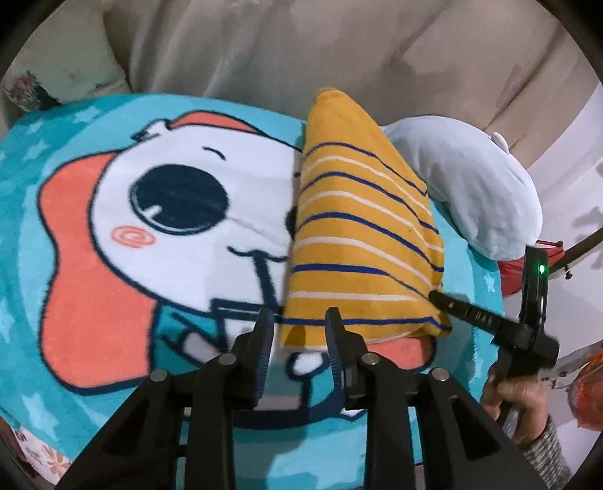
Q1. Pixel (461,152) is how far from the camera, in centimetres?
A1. 29.3 centimetres, roughly.

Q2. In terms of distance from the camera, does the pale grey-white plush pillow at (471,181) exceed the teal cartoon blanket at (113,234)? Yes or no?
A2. Yes.

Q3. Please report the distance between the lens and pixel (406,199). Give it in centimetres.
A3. Depth: 24.9 centimetres.

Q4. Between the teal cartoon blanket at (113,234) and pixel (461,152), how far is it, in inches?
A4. Somewhere around 19.5 inches.

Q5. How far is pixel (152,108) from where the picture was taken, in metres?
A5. About 0.249 metres.

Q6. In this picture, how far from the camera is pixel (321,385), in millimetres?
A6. I'd estimate 193 millimetres.

